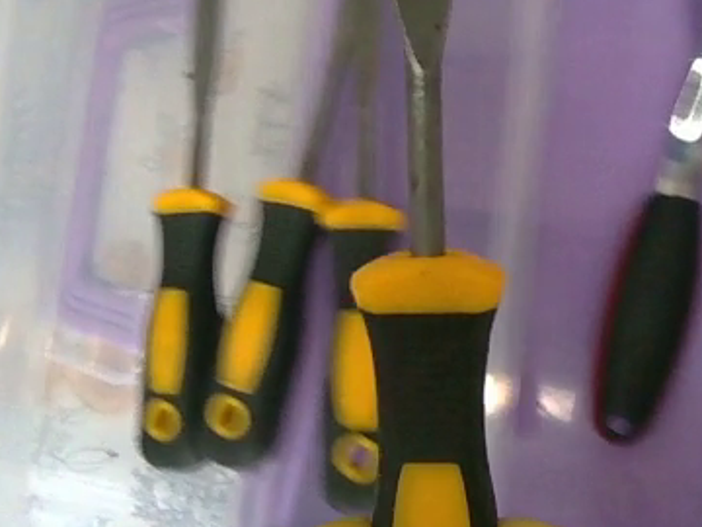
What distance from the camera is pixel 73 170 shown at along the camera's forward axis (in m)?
0.29

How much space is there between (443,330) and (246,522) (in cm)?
19.3

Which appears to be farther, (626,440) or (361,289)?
(626,440)

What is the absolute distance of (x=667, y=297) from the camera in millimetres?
191

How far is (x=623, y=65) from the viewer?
21.7cm

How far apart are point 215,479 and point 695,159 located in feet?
0.59

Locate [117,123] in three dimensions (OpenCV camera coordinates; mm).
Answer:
(-85, -51, 289)

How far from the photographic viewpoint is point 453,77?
23.8 centimetres

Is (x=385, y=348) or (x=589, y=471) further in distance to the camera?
(x=589, y=471)

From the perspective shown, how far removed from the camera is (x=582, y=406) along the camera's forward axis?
0.21 meters

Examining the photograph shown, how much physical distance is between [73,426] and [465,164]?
0.557ft

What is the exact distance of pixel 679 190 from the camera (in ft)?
0.66

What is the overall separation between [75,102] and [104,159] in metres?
0.03

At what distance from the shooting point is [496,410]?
0.729 feet

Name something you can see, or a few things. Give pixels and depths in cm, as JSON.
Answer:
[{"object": "screwdriver", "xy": [426, 389], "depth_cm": 8.2}]

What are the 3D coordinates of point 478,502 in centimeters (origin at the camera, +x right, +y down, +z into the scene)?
(1.4, 2.6, 8.1)

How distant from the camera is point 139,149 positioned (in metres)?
0.28
